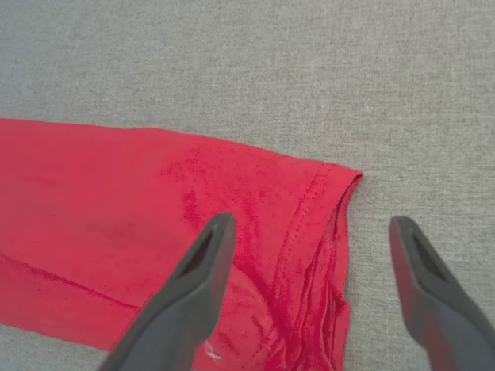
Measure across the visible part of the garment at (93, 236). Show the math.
Physical size ≈ 13.5 cm
Opposite edges: (71, 340), (117, 129)
Apparent size = sqrt((117 - 71)^2 + (340 - 129)^2) = 216 px
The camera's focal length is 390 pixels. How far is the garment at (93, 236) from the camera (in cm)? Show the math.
Distance = focal length * physical size / apparent size = 390 * 13.5 / 216 = 24.4 cm
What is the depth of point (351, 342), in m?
0.185
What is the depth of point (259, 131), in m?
0.227
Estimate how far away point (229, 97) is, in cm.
24.1
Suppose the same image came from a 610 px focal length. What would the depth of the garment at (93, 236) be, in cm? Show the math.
Distance = focal length * physical size / apparent size = 610 * 13.5 / 216 = 38.1 cm
